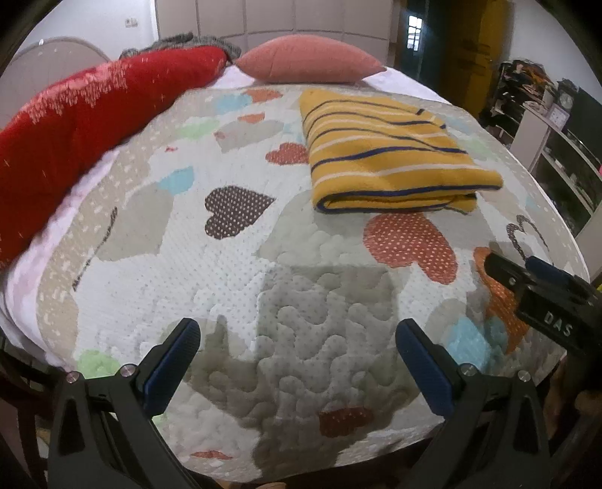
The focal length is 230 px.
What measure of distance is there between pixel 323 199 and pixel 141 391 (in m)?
0.178

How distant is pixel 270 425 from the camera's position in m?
0.113

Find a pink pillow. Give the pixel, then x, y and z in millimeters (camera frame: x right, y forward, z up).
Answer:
(309,60), at (29, 454, 505)

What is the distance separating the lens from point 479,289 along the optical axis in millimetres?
152

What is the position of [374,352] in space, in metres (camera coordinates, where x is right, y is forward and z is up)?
(0.049, 0.132, -0.064)

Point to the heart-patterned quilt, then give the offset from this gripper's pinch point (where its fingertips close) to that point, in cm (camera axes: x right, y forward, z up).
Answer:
[240, 285], offset (-3.9, 2.5, 1.2)

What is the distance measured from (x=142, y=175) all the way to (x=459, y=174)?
0.379 meters

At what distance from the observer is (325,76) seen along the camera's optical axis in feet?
1.631

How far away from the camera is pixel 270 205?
0.212m

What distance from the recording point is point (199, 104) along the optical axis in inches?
16.73

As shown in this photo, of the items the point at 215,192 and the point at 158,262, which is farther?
the point at 215,192

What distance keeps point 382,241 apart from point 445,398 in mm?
141

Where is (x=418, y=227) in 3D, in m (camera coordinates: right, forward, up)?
(0.112, 0.193, 0.023)

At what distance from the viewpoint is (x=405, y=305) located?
146mm

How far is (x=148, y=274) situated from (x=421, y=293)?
0.694 feet

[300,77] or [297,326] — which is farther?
[300,77]

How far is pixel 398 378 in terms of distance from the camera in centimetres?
12.5

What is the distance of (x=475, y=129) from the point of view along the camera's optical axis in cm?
39.6

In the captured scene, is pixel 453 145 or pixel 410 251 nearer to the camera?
pixel 410 251

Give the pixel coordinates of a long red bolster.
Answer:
[87, 124]
